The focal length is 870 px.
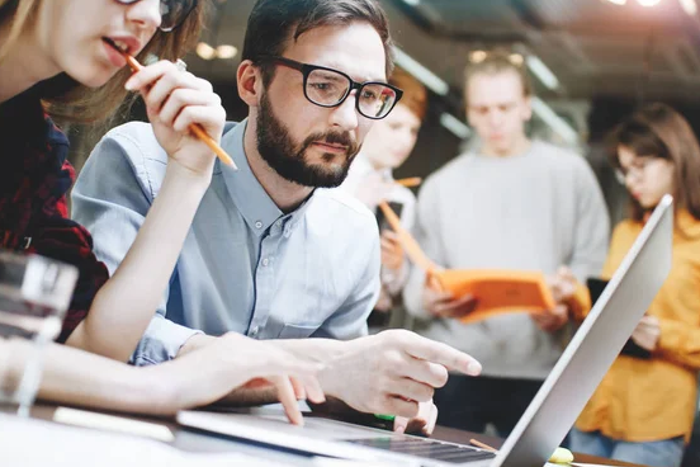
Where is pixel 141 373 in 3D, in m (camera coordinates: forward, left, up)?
(0.88, 0.21, -0.14)

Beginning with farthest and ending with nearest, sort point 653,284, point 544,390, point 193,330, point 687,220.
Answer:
point 687,220 > point 193,330 > point 653,284 > point 544,390

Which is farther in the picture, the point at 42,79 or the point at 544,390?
the point at 42,79

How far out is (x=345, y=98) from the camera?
1.47m

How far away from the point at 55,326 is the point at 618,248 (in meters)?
2.63

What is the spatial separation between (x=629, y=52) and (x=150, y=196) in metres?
2.42

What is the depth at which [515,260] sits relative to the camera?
10.4 feet

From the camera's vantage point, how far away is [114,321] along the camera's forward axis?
1075mm

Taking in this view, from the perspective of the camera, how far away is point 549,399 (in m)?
0.80

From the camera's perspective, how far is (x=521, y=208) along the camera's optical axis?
3221 mm

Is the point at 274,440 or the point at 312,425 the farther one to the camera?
the point at 312,425

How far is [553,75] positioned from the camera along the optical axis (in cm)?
333

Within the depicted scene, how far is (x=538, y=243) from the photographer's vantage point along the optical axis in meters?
3.17

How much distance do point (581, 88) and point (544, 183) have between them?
1.32 feet

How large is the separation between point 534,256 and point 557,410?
2.32m

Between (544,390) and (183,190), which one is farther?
(183,190)

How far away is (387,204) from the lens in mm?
3241

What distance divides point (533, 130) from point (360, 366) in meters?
2.34

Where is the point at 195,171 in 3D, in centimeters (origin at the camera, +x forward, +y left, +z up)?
(109, 19, 8)

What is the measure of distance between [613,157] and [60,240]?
2452 millimetres

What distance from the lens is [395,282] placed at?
3.21 meters

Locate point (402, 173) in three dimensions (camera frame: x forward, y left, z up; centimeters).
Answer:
(333, -20, 23)

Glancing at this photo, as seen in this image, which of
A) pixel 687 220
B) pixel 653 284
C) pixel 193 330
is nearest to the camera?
pixel 653 284
